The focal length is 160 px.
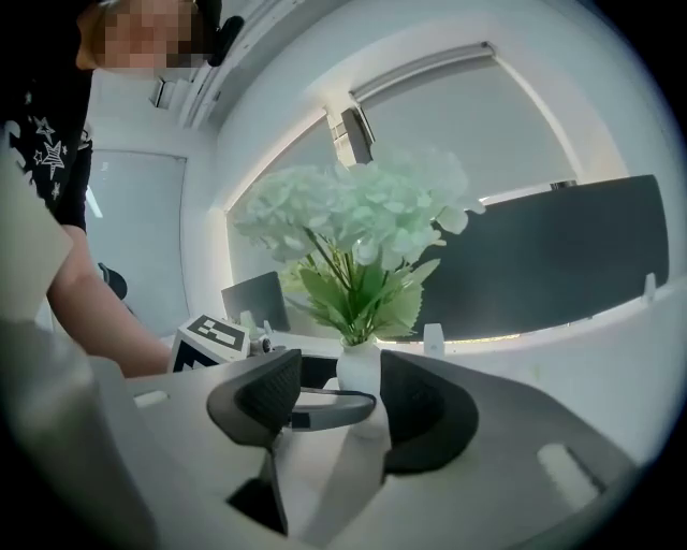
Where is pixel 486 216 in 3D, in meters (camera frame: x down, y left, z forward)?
(-0.092, -0.241, 0.206)

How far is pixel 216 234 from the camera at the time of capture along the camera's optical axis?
1210 mm

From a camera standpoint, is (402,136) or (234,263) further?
(234,263)

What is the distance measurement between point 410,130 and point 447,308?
614mm

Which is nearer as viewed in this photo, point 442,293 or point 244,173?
point 442,293

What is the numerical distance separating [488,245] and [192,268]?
1671 millimetres

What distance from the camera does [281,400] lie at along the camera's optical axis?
68 millimetres

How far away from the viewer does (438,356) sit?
0.872 feet

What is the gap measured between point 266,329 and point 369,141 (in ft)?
3.157

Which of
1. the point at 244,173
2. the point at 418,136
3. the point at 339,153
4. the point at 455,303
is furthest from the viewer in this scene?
the point at 244,173

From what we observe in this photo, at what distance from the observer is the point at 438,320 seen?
27.6 centimetres

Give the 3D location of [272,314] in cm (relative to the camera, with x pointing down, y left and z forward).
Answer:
(17.2, 28.0, 62.1)

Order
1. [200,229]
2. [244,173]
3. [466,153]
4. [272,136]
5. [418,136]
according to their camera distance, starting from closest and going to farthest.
[466,153] → [418,136] → [272,136] → [244,173] → [200,229]

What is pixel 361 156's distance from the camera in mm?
626

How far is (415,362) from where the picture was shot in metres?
0.069

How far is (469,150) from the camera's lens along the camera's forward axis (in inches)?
14.29

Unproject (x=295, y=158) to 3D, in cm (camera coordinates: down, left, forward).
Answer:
(-58.1, 23.0, 71.4)

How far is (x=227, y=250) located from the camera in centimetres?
127.1

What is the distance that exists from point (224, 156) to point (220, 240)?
0.725 meters

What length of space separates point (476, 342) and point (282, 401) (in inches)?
13.30

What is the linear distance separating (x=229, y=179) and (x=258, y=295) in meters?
0.928

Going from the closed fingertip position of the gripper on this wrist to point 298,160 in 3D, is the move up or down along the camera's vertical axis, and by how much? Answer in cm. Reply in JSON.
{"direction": "up", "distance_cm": 60.9}

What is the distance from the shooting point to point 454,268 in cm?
25.0

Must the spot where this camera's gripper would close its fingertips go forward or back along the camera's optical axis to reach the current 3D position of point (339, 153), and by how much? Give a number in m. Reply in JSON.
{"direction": "forward", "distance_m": 0.491}

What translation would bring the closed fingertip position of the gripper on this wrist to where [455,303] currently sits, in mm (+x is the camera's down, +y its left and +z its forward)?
(4, -215, 149)

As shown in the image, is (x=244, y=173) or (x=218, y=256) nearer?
(x=244, y=173)

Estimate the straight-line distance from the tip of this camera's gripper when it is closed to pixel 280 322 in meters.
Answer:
0.559
